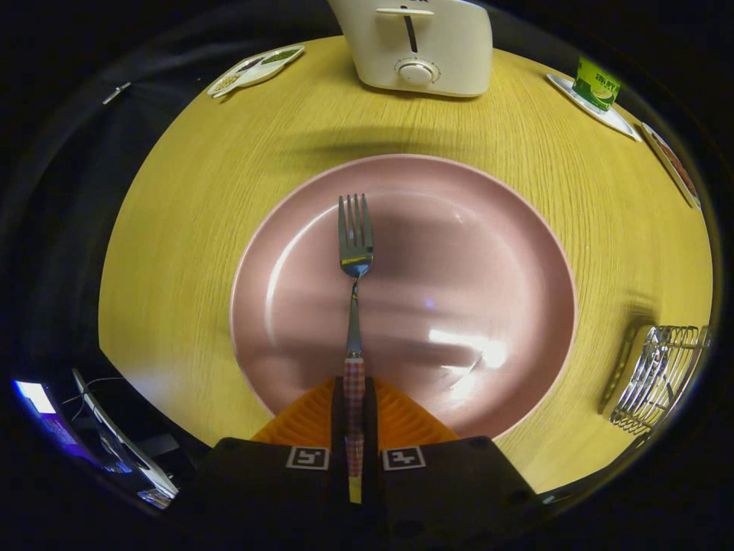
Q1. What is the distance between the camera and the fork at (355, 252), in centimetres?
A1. Around 15.1 cm.

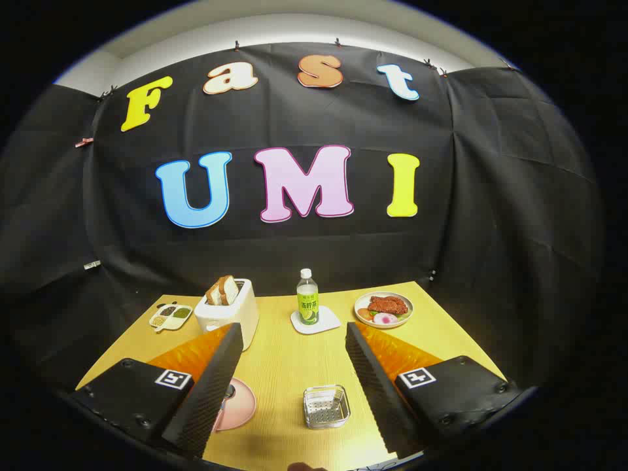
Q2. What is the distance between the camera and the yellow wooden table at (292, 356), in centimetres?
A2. Around 47.2 cm.

